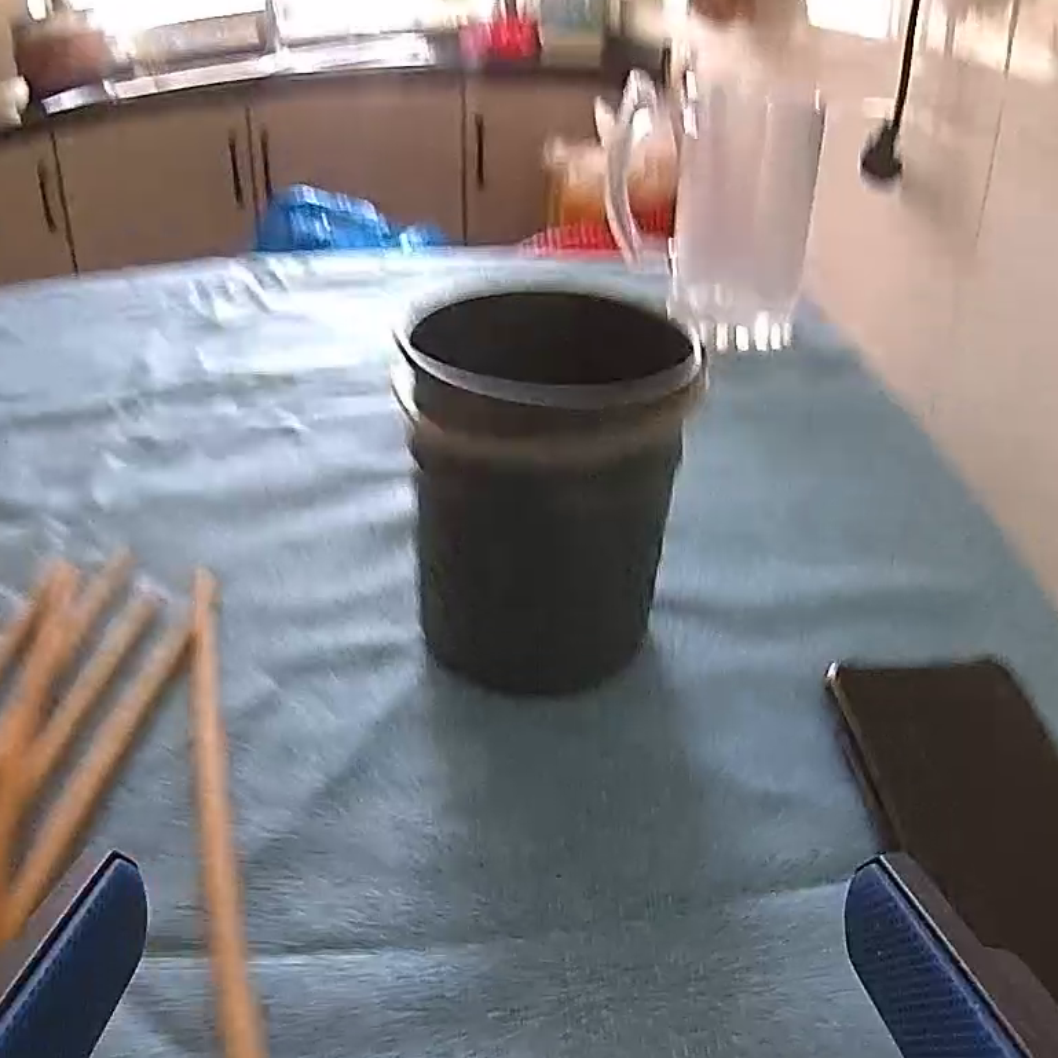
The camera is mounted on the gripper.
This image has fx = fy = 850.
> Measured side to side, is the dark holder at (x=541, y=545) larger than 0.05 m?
Yep.
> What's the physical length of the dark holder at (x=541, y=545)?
The length of the dark holder at (x=541, y=545) is about 0.121 m.
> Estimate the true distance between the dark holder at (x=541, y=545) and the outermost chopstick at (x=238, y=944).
Measured point to point, the dark holder at (x=541, y=545) and the outermost chopstick at (x=238, y=944) are 0.122 m apart.
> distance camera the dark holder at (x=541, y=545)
The dark holder at (x=541, y=545) sits 0.207 m from the camera.
